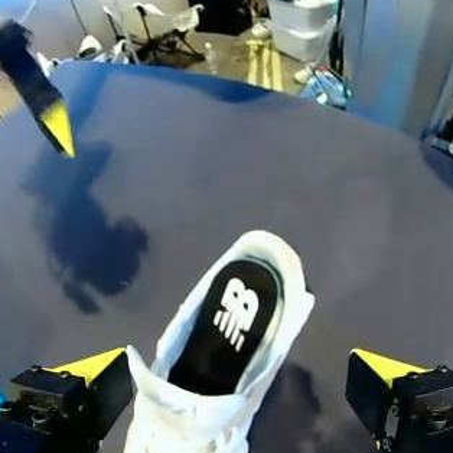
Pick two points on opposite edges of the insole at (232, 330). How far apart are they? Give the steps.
True size ≈ 5.7 cm
Endpoints: (198, 314), (259, 344)
Size in the image = √((259 - 198)² + (344 - 314)²) = 68 px
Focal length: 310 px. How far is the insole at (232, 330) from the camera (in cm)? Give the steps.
Distance from the camera = focal length × true size / size in the image = 310 × 5.7 / 68 = 26.0 cm
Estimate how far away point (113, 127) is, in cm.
49.2
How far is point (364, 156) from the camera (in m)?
0.398
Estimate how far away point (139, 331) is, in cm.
31.7
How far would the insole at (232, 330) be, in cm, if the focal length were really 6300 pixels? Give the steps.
Distance from the camera = focal length × true size / size in the image = 6300 × 5.7 / 68 = 528.1 cm
